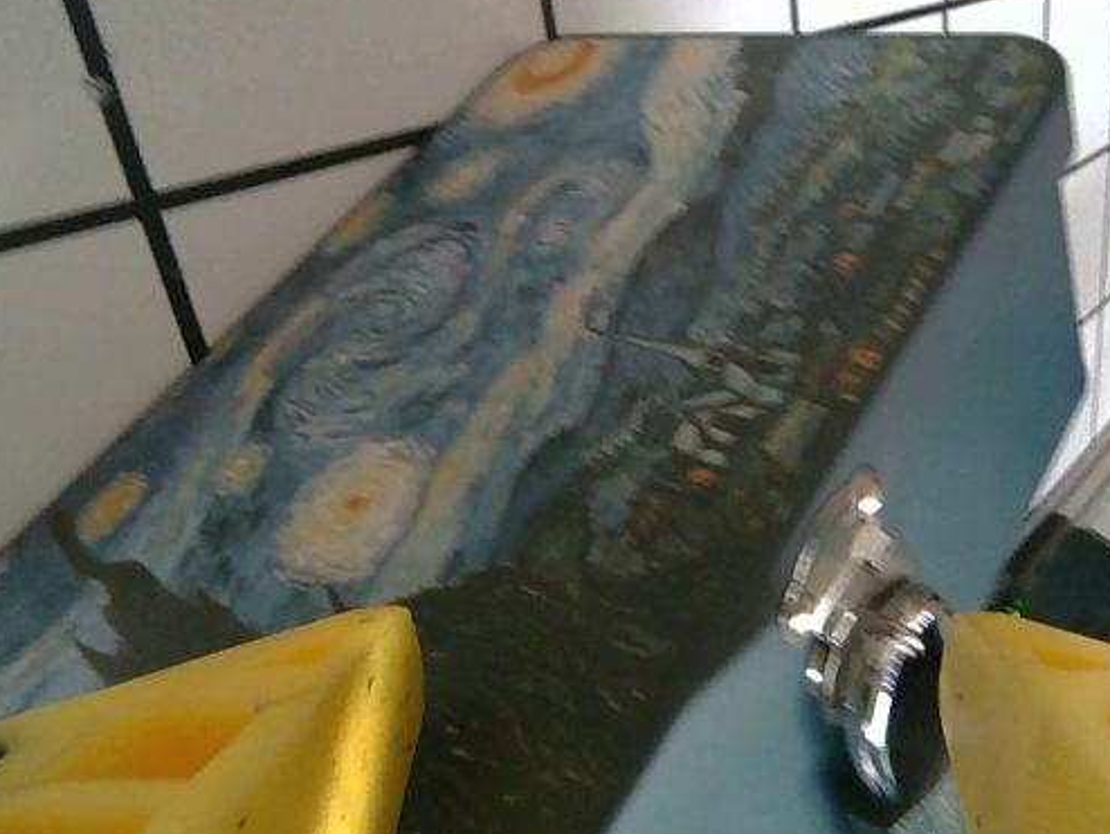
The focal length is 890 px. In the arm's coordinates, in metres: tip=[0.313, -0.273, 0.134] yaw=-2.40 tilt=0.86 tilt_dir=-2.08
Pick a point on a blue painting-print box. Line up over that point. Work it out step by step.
Blue painting-print box: pixel (688, 279)
Going straight down, the gripper lands at: (681, 655)
Gap right in the image ≈ 0.033 m
Gap up in the image ≈ 0.033 m
Image right, in the arm's axes = (cos(yaw), sin(yaw)) = (cos(-2.40), sin(-2.40)) = (-0.737, -0.675)
Image up, in the arm's axes = (-sin(yaw), cos(yaw)) = (0.675, -0.737)
Move = gap right · image right + gap up · image up = 0.033 · (-0.737, -0.675) + 0.033 · (0.675, -0.737) = (-0.002, -0.047) m
Goal = tip + move = (0.313, -0.273) + (-0.002, -0.047) = (0.311, -0.320) m
Distance to move = √((-0.002)² + (-0.047)²) = 0.047 m
Already lined up (within 0.02 m)? 0.047 ≥ 0.02, so no
